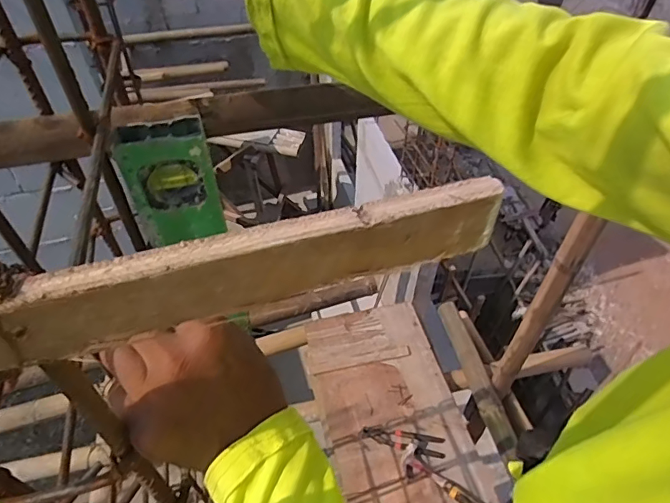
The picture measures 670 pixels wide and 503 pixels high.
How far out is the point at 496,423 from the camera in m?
1.407

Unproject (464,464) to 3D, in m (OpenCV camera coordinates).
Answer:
(0.367, 0.603, 1.315)

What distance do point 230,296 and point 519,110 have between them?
201 millimetres

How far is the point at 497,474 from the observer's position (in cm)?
129.3

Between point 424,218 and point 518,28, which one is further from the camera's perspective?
point 518,28

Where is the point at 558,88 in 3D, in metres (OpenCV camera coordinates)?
(0.129, -0.094, 0.268)

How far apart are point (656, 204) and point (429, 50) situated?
15.3cm

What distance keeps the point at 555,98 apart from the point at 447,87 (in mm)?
62

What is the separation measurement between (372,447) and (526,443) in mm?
954

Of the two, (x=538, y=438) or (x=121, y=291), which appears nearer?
(x=121, y=291)

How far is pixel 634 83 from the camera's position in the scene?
0.740ft

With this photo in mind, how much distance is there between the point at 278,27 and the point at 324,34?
0.037 meters

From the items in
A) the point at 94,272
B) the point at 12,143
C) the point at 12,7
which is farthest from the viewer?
the point at 12,7

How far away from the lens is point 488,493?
1.262 metres

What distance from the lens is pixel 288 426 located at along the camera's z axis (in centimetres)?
28.1

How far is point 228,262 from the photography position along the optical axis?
165mm

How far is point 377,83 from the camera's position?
12.00 inches

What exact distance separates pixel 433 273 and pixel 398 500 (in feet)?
4.364

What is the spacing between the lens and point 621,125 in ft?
0.772

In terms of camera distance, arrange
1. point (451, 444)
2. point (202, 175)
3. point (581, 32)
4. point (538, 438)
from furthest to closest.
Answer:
point (451, 444), point (538, 438), point (202, 175), point (581, 32)

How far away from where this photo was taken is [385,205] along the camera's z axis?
0.185 meters

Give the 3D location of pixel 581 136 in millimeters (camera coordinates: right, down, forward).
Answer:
(133, -62, 251)

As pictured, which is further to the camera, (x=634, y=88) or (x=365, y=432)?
(x=365, y=432)
